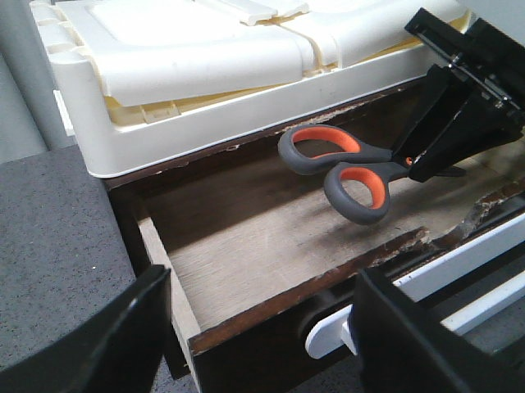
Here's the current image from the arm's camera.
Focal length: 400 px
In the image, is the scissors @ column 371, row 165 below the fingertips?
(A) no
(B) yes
A
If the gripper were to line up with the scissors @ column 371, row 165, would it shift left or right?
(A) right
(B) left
A
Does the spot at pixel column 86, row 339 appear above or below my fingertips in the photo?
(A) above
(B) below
B
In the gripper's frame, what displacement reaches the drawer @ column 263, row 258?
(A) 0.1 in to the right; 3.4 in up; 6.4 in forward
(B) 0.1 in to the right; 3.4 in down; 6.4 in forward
B
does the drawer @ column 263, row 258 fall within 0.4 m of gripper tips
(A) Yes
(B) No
A
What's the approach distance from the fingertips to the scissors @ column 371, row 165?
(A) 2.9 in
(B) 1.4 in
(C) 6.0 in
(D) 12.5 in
C
